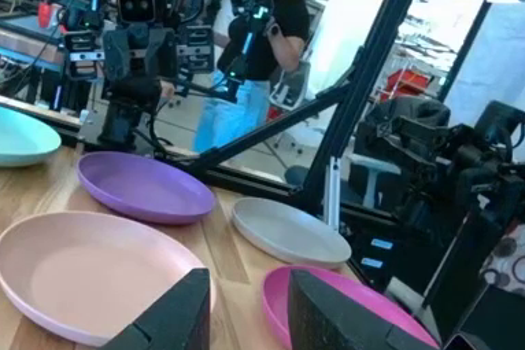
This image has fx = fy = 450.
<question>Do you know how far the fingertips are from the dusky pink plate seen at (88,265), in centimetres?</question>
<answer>around 35.1 centimetres</answer>
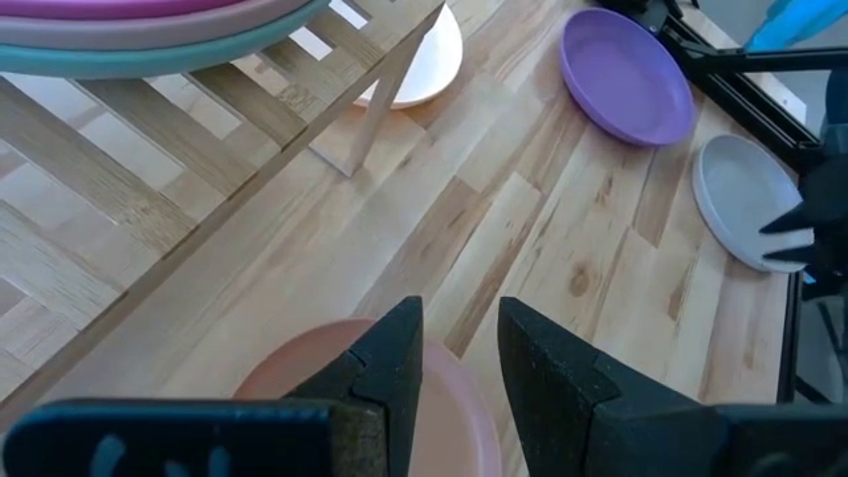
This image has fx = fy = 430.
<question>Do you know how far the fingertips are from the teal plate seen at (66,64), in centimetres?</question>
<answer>around 12.5 centimetres</answer>
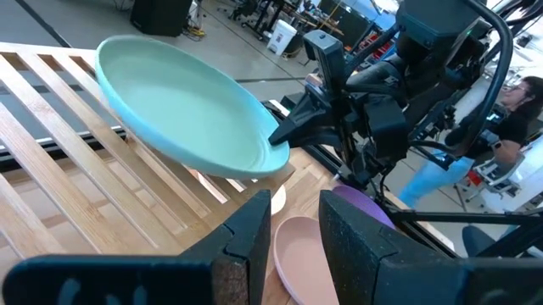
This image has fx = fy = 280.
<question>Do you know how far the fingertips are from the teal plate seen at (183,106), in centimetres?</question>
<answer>around 22.4 centimetres</answer>
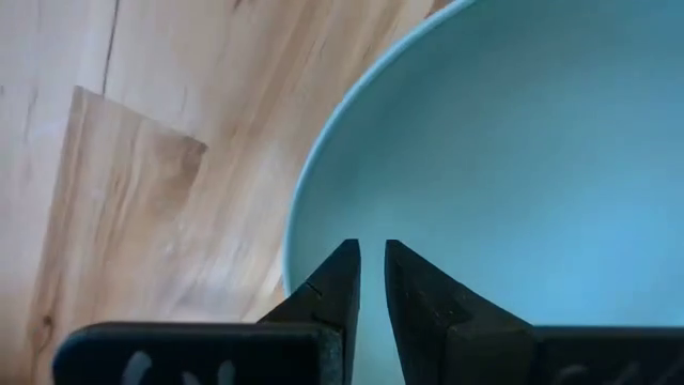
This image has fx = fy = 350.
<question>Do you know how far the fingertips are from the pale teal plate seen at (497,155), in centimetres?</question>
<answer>around 5.6 centimetres</answer>
